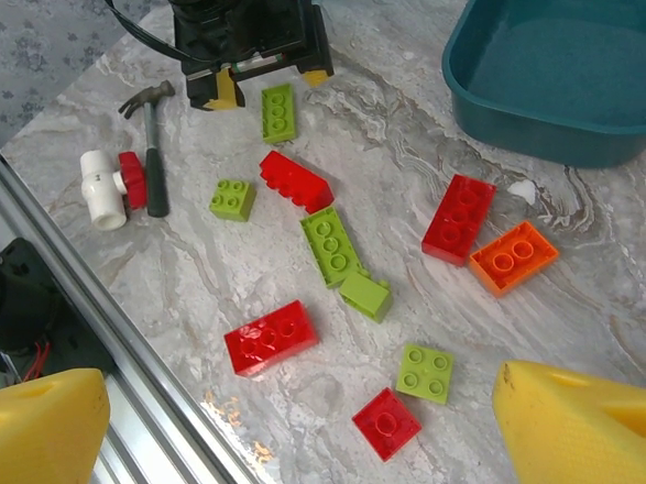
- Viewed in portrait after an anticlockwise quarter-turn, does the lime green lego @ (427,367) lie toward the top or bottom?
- Top.
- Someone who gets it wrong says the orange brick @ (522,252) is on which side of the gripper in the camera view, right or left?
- Left.
